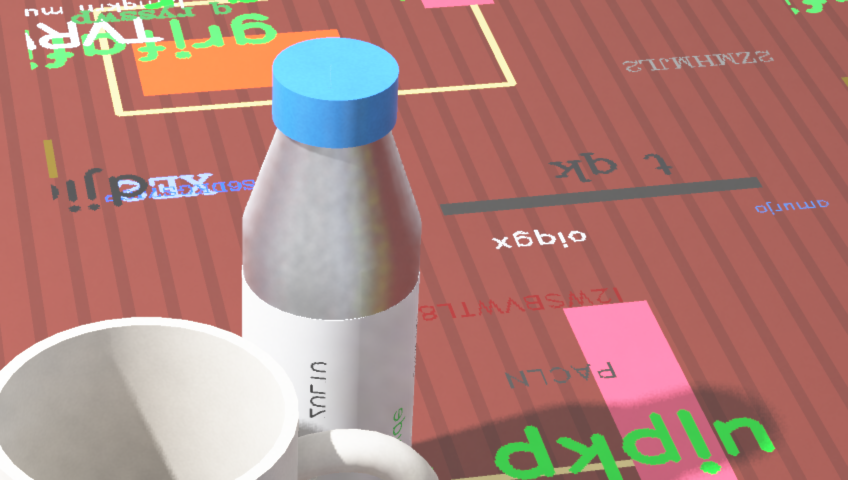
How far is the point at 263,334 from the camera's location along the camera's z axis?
579 millimetres

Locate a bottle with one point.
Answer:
[336, 243]

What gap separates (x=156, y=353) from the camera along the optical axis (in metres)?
0.56

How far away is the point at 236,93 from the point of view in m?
0.82

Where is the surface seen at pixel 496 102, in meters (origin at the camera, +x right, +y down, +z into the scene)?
(0.026, -0.049, 0.825)

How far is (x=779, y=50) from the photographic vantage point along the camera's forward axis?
865mm

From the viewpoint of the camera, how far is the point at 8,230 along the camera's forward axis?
0.75m

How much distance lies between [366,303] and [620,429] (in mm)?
134

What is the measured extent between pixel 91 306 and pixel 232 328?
0.04 meters

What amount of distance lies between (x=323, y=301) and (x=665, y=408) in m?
0.15

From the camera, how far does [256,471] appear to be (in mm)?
511

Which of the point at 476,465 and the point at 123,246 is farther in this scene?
the point at 123,246

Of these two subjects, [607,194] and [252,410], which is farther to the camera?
[607,194]

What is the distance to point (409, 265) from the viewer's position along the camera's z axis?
22.56 inches

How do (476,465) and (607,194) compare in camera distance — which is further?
(607,194)

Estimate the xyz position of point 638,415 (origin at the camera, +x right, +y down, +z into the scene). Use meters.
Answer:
(0.062, 0.051, 0.680)

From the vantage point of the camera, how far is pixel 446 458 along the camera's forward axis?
660 millimetres

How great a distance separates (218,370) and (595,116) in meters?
0.29
